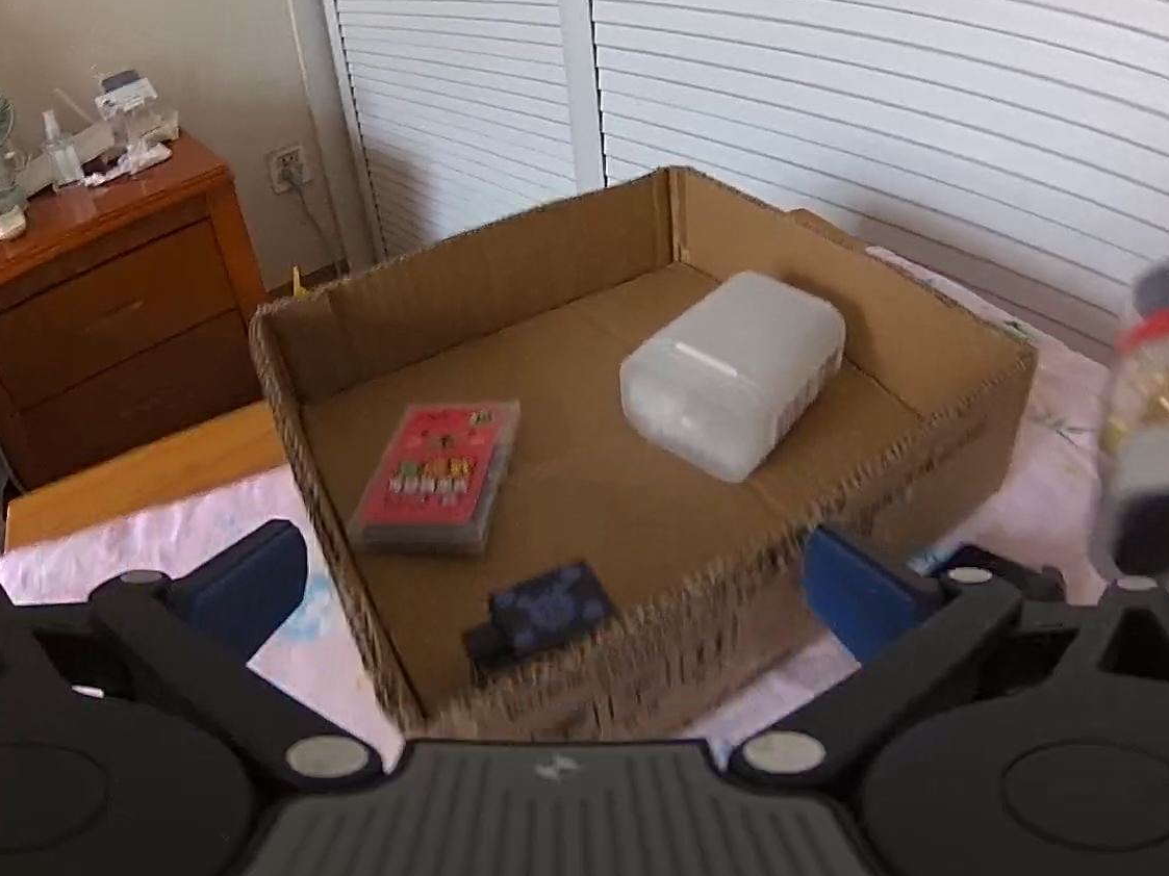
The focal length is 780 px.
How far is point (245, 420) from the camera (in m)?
0.402
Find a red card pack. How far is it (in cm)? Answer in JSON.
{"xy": [428, 498], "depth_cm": 29.8}
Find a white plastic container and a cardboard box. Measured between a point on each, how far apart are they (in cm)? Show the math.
White plastic container: at (729, 376), depth: about 29.4 cm
Cardboard box: at (532, 306), depth: about 43.4 cm
Gap in the image plane: about 8.7 cm
Depth gap = 43.4 - 29.4 = 14.0 cm
Straight-line distance = sqrt(gap in the image plane^2 + depth gap^2) = sqrt(8.7^2 + 14.0^2) = 16.5 cm
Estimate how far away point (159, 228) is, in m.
0.960
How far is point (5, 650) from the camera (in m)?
0.065
